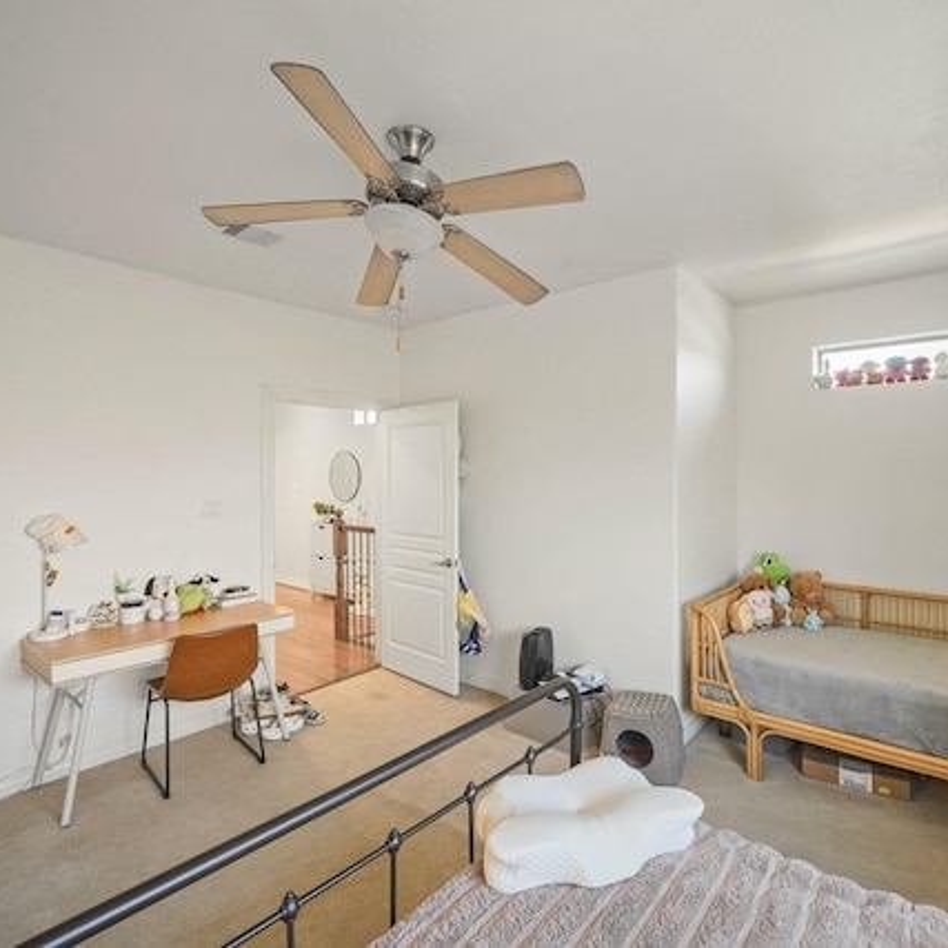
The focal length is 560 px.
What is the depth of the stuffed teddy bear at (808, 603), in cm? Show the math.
Edges: (811, 570), (811, 628)
True span ≈ 35.6 cm
Span in pixels = 628 - 570 = 58 px
Distance from the camera = focal length * true span / span in pixels = 560 * 35.6 / 58 = 343.7 cm
